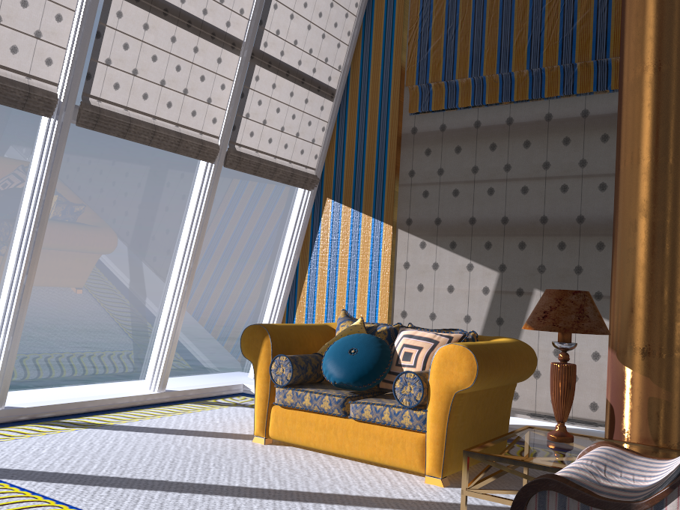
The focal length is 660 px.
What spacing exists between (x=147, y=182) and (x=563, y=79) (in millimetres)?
25167

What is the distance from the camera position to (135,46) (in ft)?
16.3

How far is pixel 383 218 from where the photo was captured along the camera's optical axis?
21.7 ft

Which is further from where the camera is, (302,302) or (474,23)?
(302,302)

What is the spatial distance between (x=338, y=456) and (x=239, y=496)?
109cm

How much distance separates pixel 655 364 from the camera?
3.51 m

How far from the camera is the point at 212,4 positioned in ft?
17.8

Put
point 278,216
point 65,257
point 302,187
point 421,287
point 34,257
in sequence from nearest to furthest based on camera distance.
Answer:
1. point 34,257
2. point 421,287
3. point 302,187
4. point 65,257
5. point 278,216

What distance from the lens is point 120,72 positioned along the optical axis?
4.92 m

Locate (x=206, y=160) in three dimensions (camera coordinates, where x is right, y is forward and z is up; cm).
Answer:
(-116, 577, 82)

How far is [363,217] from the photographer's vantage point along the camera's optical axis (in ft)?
22.1

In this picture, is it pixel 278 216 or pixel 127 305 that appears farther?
pixel 278 216

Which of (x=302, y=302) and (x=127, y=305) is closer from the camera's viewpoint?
(x=302, y=302)

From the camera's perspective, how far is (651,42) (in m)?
3.66

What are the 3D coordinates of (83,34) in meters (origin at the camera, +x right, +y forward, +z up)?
(-1.75, 4.59, 1.51)

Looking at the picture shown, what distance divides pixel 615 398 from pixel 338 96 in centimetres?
440

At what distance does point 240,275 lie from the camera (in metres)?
31.5

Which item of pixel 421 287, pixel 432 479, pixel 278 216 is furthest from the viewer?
pixel 278 216

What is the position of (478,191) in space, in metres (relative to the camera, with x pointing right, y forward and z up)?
(1.28, 6.09, 0.58)

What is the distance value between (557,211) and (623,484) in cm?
381

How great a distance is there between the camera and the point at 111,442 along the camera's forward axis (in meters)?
4.37

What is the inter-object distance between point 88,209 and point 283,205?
30.4 ft

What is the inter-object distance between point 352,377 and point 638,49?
2.55 metres
